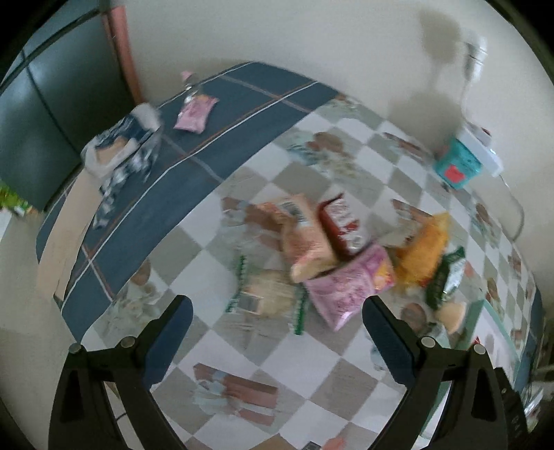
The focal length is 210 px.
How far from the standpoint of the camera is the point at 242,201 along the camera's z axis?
0.27 m

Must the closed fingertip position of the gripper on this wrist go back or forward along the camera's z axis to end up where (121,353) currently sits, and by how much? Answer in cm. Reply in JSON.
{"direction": "back", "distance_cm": 7.5}

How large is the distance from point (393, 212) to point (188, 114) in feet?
1.17

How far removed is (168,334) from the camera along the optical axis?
3.05 inches

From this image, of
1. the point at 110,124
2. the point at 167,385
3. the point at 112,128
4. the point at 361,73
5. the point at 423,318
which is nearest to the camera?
the point at 167,385

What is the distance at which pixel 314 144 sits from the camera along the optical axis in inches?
12.42

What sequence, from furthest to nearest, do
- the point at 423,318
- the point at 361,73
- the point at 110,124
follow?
the point at 110,124
the point at 361,73
the point at 423,318

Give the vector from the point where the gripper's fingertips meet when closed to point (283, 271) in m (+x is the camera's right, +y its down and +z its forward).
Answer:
(0.007, -0.001, 0.086)

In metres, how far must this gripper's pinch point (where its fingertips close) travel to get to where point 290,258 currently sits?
0.09

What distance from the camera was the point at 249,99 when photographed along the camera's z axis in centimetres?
35.7

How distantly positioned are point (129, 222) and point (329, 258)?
10.24 inches

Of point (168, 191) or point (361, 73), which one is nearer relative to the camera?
point (168, 191)

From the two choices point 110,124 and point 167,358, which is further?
point 110,124

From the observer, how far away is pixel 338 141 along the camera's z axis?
32.4 centimetres

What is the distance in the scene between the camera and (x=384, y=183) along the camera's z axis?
299 mm

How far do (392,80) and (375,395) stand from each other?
543 mm

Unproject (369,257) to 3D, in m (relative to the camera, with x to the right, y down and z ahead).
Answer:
(0.099, 0.021, 0.212)

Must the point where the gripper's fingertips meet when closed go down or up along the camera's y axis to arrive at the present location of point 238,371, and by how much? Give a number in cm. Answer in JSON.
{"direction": "down", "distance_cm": 10.5}

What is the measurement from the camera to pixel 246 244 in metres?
0.24

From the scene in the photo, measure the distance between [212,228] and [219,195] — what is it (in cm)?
4.9

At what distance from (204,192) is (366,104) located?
0.41m

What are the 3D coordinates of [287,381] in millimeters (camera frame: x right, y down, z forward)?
(12, 152, 189)

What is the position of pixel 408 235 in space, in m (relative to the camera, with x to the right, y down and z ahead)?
(0.176, -0.004, 0.245)

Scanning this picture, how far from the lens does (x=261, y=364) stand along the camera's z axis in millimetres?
195

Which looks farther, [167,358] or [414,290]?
[414,290]

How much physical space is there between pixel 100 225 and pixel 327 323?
12.93 inches

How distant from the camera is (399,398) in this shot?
0.588ft
